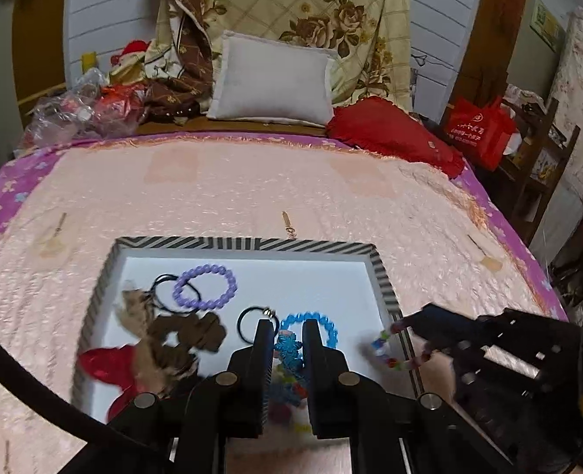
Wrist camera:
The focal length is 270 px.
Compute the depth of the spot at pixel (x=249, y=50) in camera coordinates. 76.1 centimetres
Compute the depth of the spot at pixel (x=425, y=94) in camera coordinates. 102.8 centimetres
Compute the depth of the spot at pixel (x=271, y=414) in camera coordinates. 20.2 centimetres
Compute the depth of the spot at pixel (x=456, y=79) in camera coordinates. 95.6 centimetres
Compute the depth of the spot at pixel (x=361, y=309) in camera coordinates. 30.2 centimetres
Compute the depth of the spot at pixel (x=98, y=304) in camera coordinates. 22.5 centimetres
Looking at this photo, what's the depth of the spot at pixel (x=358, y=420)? 5.7 centimetres
